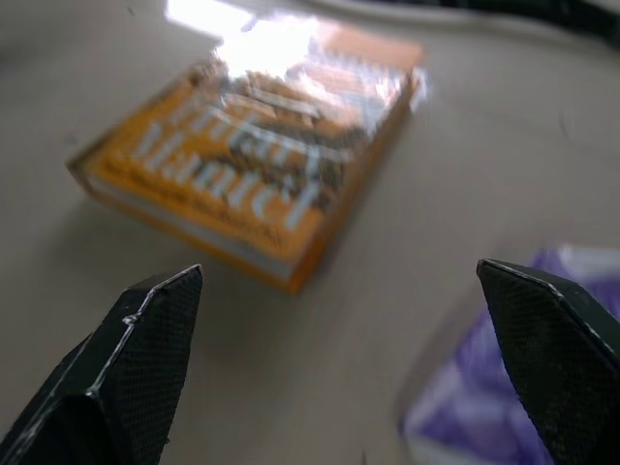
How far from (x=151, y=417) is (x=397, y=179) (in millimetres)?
212

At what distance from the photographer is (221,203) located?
0.681ft

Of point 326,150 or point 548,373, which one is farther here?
point 326,150

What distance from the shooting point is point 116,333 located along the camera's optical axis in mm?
65

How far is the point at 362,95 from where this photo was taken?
25.8 cm

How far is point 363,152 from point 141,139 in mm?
137

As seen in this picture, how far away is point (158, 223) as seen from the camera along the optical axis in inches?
8.74

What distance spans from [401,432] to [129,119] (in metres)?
0.236

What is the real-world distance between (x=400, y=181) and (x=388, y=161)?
0.064 ft

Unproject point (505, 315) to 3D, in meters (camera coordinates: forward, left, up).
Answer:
(0.089, -0.047, -0.020)

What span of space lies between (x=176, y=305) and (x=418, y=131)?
0.790 feet

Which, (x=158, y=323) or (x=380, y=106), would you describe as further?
(x=380, y=106)

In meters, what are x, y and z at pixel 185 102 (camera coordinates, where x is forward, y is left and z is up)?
(0.252, 0.081, 0.087)

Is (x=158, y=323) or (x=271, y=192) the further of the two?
(x=271, y=192)

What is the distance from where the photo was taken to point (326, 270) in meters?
0.211

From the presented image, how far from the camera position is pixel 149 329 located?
0.232 feet

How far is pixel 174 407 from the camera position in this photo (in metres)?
0.079

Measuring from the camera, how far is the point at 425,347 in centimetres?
18.3

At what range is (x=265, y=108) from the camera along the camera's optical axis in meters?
0.248

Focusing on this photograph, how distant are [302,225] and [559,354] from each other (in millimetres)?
142

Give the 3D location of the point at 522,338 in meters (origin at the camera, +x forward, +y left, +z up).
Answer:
(0.081, -0.047, -0.023)
